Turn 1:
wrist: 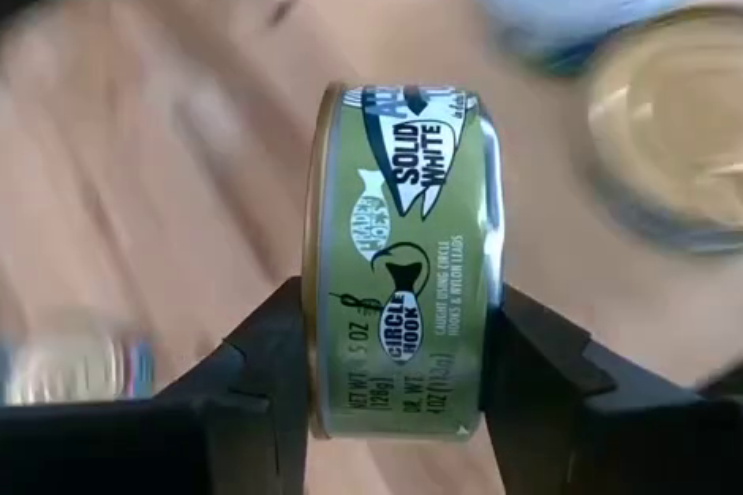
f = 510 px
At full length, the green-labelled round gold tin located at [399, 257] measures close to 64 mm.
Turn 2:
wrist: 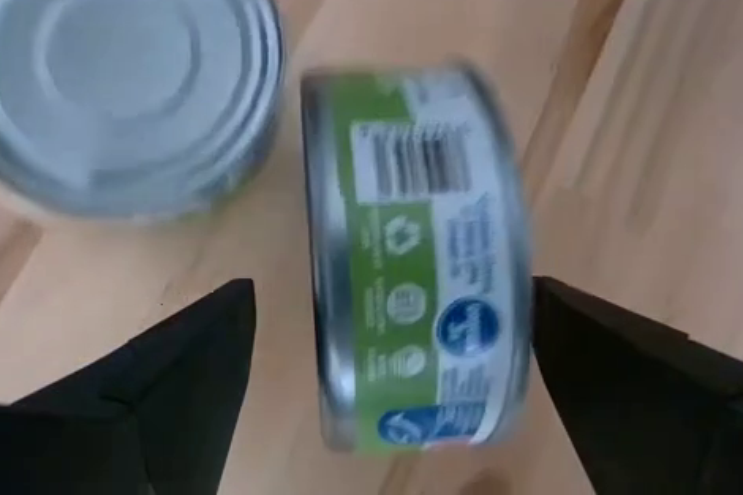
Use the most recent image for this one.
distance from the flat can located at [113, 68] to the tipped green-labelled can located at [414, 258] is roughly 99 mm
